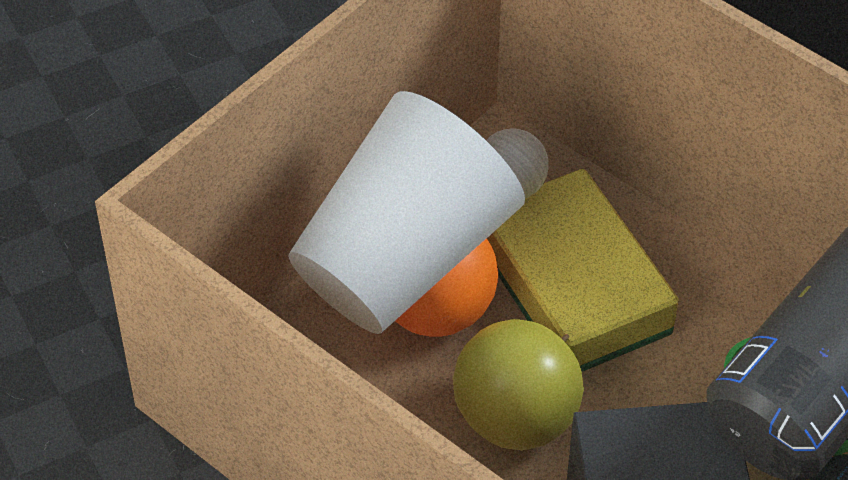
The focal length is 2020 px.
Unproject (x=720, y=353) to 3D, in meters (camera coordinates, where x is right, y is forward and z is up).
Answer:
(0.160, 1.091, -0.061)

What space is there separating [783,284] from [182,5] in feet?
1.363

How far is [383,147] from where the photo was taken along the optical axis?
99.4 cm

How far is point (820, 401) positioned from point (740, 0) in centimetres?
107.8

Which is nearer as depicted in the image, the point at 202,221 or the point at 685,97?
the point at 202,221

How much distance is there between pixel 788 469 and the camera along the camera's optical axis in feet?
3.013

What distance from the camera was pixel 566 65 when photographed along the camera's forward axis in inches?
44.71

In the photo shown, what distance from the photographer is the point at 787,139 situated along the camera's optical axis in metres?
1.044

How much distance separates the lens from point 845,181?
1.033m

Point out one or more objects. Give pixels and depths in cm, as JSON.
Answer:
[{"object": "cup", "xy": [404, 212], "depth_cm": 98.0}]

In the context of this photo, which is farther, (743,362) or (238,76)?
(238,76)

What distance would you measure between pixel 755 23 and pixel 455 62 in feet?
0.635

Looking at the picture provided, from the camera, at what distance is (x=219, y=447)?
1026 mm

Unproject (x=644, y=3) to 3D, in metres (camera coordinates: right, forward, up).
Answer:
(0.115, 1.055, 0.124)

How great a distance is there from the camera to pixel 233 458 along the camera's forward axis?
102.2 centimetres

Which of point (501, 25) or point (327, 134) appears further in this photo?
point (501, 25)

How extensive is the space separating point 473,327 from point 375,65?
0.505ft

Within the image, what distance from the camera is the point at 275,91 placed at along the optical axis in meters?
1.001
